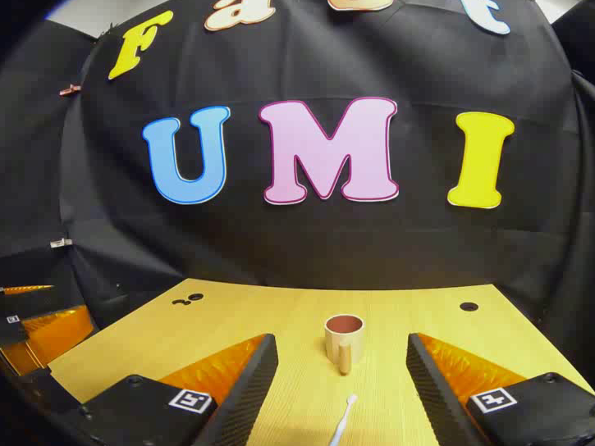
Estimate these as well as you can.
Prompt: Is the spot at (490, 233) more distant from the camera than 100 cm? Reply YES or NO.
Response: NO.

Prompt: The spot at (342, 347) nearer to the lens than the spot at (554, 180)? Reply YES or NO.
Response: YES.

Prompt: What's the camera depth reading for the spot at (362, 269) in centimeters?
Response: 78.9 cm.

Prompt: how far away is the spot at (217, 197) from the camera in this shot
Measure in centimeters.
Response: 77.9 cm.

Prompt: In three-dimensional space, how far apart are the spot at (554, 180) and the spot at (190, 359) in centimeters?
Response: 115.5 cm.

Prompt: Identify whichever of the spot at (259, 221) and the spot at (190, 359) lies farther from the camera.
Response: The spot at (259, 221).

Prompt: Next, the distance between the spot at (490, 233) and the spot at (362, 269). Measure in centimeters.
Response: 42.2 cm.

